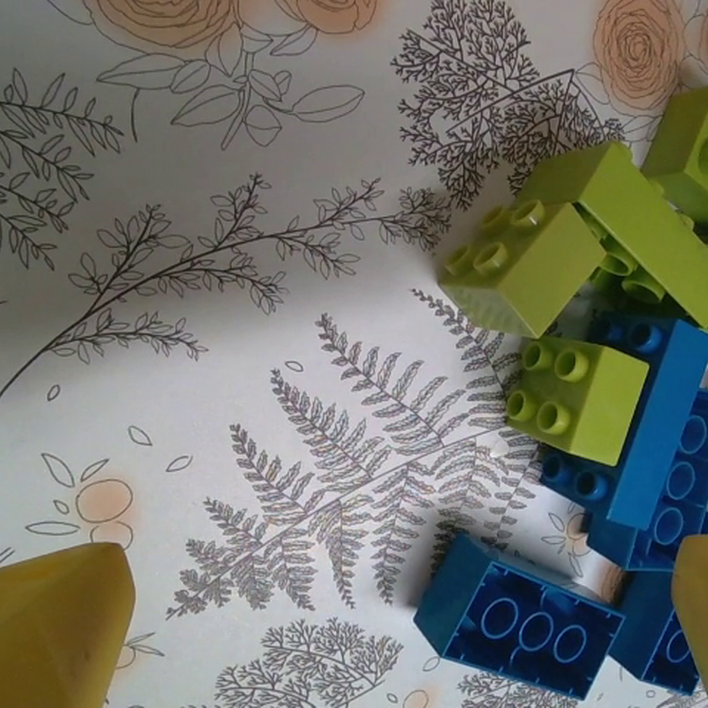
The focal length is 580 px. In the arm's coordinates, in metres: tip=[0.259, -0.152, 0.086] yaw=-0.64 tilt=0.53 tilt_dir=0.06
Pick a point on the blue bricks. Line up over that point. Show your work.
Blue bricks: pixel (652, 443)
Spot straight below the gripper: (292, 451)
Error right in the image ≈ 0.101 m
Error up in the image ≈ -0.002 m
Image right, in the arm's axes = (cos(yaw), sin(yaw)) = (cos(-0.64), sin(-0.64)) = (0.802, -0.597)
Image up, in the arm's axes = (-sin(yaw), cos(yaw)) = (0.597, 0.802)
Move = error right × image right + error up × image up = 0.101 × (0.802, -0.597) + (-0.002) × (0.597, 0.802) = (0.080, -0.062) m
New position = tip + move = (0.259, -0.152) + (0.080, -0.062) = (0.339, -0.214) m
Length of the move = √(0.080² + (-0.062)²) = 0.101 m
Lined up to begin with (within 0.02 m)? 0.101 ≥ 0.02, so no
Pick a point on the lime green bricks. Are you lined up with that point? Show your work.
Lime green bricks: pixel (608, 244)
Spot straight below the gripper: (292, 451)
Error right in the image ≈ 0.089 m
Error up in the image ≈ 0.056 m
Image right, in the arm's axes = (cos(yaw), sin(yaw)) = (cos(-0.64), sin(-0.64)) = (0.802, -0.597)
Image up, in the arm's axes = (-sin(yaw), cos(yaw)) = (0.597, 0.802)
Move = error right × image right + error up × image up = 0.089 × (0.802, -0.597) + 0.056 × (0.597, 0.802) = (0.105, -0.008) m
New position = tip + move = (0.259, -0.152) + (0.105, -0.008) = (0.364, -0.160) m
Length of the move = √(0.105² + (-0.008)²) = 0.105 m
Lined up (within 0.02 m)? 0.105 ≥ 0.02, so no
